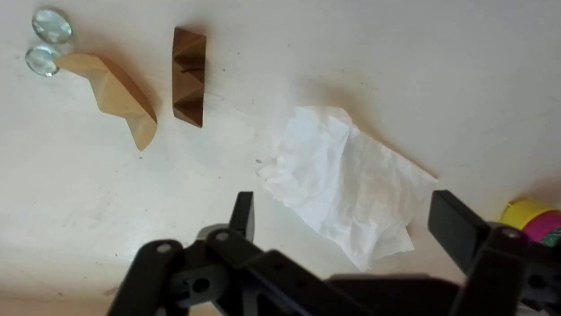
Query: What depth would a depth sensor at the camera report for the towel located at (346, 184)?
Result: 28.0 centimetres.
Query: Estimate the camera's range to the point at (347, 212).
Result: 29.7 centimetres.
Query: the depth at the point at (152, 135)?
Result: 22.8 centimetres.
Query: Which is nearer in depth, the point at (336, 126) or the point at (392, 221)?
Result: The point at (336, 126).
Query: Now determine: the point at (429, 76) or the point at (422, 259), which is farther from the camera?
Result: The point at (422, 259).
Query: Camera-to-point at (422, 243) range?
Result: 37.8 centimetres.
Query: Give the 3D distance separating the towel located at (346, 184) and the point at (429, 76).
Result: 11.4 centimetres.
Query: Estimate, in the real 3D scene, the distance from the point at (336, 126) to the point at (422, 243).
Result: 22.1 centimetres.
